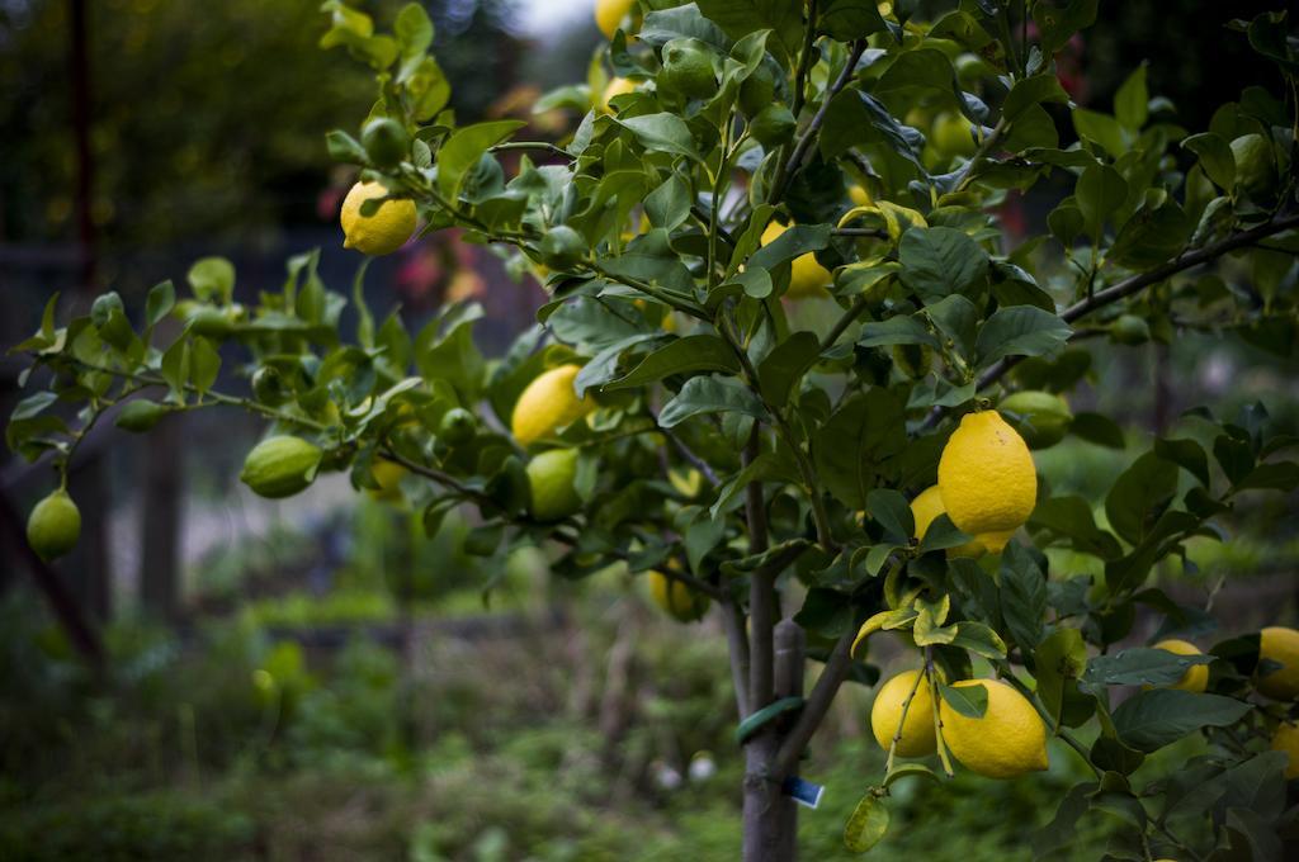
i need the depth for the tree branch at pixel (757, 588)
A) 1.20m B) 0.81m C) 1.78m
A)
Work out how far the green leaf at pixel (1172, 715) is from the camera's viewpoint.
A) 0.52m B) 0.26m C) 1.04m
C)
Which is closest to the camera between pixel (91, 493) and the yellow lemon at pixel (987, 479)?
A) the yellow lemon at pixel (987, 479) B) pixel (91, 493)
A)
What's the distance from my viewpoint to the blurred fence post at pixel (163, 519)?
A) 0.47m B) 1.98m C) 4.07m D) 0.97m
C)
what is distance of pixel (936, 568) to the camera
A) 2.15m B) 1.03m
B)
